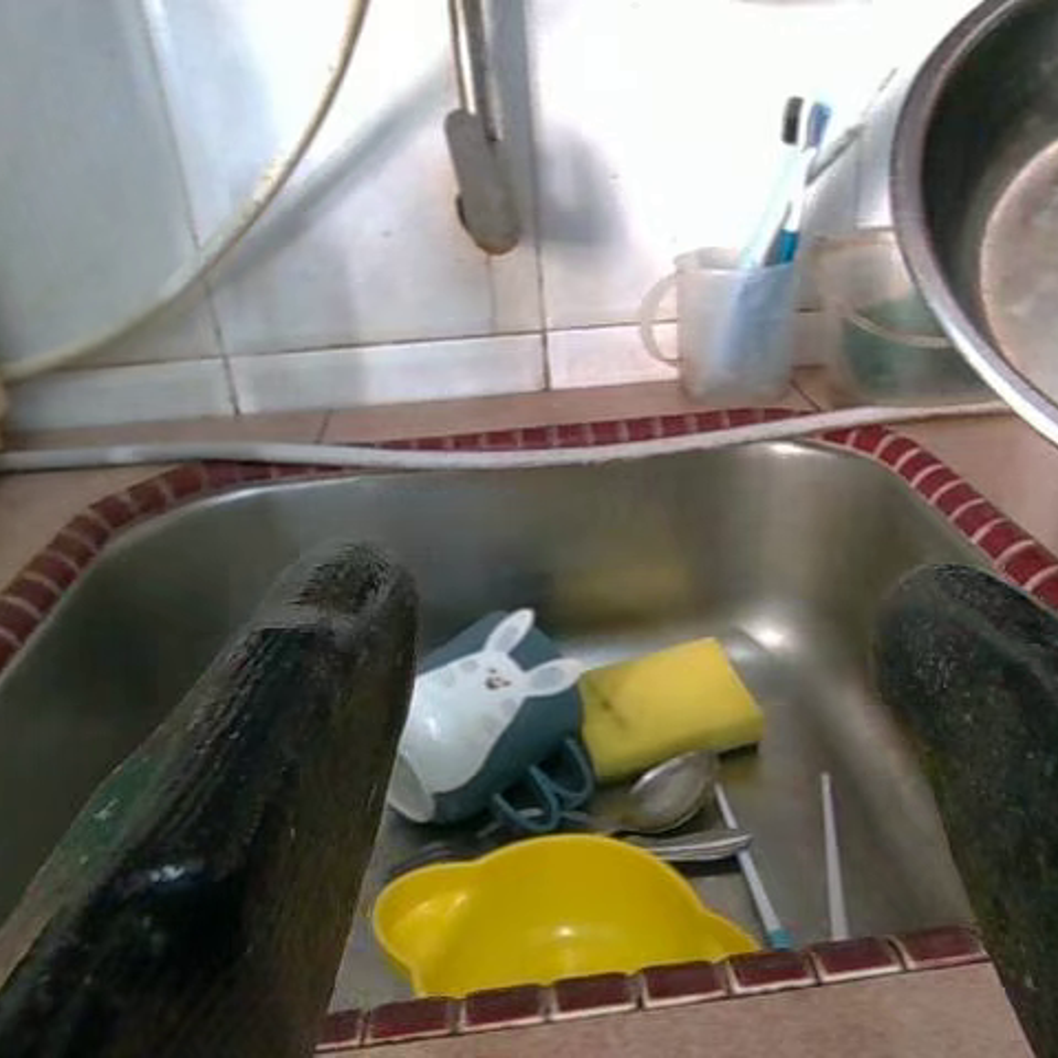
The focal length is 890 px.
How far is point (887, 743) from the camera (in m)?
0.451
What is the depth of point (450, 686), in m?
0.435
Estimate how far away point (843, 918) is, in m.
0.383
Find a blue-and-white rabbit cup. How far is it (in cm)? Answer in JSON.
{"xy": [472, 717], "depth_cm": 42.9}
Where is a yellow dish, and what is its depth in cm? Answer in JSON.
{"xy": [541, 913], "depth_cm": 35.6}
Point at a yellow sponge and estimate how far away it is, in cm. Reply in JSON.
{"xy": [673, 699], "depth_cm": 48.8}
